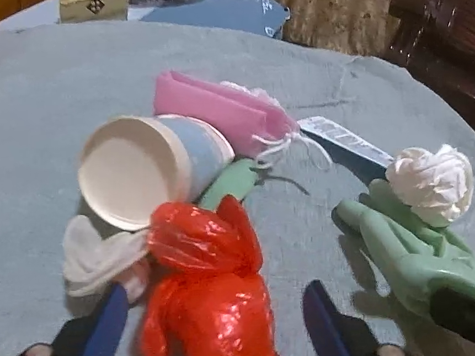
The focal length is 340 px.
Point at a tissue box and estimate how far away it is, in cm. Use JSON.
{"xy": [92, 3], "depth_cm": 45.8}
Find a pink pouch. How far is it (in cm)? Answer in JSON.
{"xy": [214, 107], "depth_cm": 19.6}
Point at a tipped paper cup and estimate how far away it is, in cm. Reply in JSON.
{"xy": [136, 174], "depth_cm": 14.4}
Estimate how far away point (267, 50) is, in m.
0.42
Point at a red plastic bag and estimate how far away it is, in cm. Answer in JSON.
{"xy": [214, 334], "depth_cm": 10.5}
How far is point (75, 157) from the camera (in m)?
0.23
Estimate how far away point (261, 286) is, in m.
0.12
